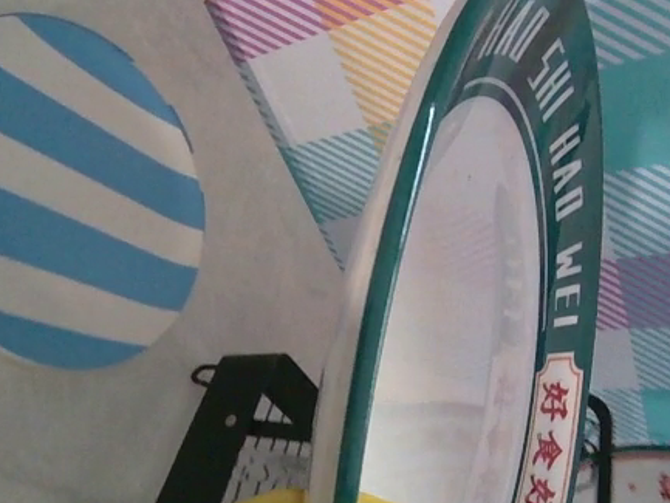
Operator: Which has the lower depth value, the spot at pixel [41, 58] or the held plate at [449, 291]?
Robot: The held plate at [449, 291].
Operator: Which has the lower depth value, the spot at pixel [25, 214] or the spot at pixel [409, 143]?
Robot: The spot at pixel [409, 143].
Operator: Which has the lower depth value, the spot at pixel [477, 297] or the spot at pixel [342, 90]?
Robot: The spot at pixel [477, 297].
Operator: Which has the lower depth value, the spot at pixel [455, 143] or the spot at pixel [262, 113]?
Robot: The spot at pixel [455, 143].
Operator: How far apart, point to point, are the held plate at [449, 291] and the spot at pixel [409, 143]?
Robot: 3.9 in.
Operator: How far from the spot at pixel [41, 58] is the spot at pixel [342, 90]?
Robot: 10.0 in.
